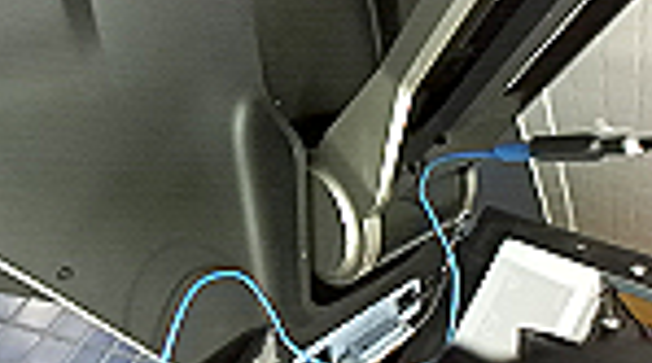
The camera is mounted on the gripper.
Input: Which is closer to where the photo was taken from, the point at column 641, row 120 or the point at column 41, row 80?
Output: the point at column 41, row 80
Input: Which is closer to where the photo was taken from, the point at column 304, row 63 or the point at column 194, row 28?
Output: the point at column 194, row 28
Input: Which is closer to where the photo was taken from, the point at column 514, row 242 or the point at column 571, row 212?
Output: the point at column 514, row 242
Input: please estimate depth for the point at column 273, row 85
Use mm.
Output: 379 millimetres
